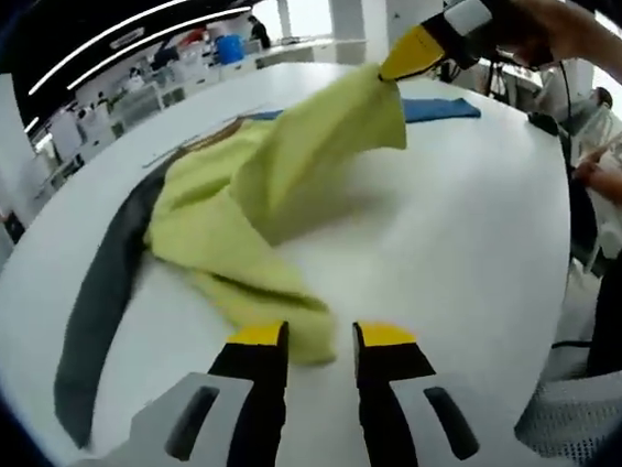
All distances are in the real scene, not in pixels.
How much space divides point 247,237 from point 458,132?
0.32 metres

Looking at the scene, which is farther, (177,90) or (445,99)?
(177,90)

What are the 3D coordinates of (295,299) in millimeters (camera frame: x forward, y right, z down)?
(139, -10, 40)

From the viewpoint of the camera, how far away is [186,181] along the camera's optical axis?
0.846 ft

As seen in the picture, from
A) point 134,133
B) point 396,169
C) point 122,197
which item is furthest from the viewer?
point 134,133

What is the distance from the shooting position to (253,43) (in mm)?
2449

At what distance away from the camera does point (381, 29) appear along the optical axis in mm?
2729

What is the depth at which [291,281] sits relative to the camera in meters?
0.14

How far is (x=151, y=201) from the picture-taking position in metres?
0.25

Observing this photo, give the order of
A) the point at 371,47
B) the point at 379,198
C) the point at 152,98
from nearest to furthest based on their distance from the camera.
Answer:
the point at 379,198
the point at 152,98
the point at 371,47

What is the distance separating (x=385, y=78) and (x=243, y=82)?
0.79 metres

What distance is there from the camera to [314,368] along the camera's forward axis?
0.12 meters

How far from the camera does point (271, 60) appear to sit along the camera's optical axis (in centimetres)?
221.1

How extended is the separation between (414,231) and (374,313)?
74 millimetres

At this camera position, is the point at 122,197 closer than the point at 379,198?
No

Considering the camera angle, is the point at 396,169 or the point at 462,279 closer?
the point at 462,279

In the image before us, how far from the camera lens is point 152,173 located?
307 mm

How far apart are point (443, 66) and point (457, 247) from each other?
81.6 centimetres

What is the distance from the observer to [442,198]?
0.19 meters

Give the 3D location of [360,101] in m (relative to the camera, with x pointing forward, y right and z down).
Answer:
(0.139, 0.033, -0.089)

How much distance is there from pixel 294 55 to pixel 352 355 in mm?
3121

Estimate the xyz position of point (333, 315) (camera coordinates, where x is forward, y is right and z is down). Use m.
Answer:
(0.137, 0.013, 0.050)

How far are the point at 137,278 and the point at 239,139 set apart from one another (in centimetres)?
21.3
